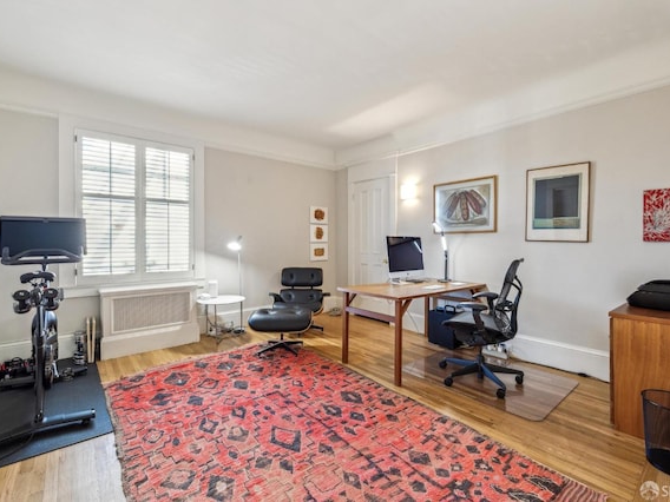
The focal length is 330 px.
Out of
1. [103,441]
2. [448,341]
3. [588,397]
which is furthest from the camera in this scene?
[448,341]

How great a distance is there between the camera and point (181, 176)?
427 centimetres

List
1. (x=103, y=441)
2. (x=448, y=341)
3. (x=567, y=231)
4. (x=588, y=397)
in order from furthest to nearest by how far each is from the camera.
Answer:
(x=448, y=341) > (x=567, y=231) > (x=588, y=397) > (x=103, y=441)

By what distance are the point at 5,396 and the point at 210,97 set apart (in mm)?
3267

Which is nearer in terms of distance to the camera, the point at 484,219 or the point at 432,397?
the point at 432,397

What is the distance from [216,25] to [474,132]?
290cm

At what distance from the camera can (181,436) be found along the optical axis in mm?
2160

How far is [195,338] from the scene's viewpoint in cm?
414

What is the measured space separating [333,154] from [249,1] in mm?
3636

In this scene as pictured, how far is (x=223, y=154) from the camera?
182 inches

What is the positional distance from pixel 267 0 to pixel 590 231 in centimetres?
327

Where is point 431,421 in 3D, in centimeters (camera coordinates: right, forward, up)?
(67, 231, -118)

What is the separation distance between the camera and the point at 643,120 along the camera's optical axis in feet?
9.08

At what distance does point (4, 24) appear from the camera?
2.48m

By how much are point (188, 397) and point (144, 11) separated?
9.27ft

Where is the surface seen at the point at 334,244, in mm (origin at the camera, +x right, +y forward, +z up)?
(-8, 5920, 114)

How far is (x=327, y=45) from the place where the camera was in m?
2.69

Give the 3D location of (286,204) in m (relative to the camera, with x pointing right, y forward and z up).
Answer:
(-0.76, 5.26, 0.73)

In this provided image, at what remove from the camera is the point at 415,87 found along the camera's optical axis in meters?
3.41

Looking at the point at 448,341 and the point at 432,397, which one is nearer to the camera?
the point at 432,397

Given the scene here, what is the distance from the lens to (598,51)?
2.71 m

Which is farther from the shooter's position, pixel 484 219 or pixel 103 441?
pixel 484 219

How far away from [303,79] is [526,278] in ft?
10.0
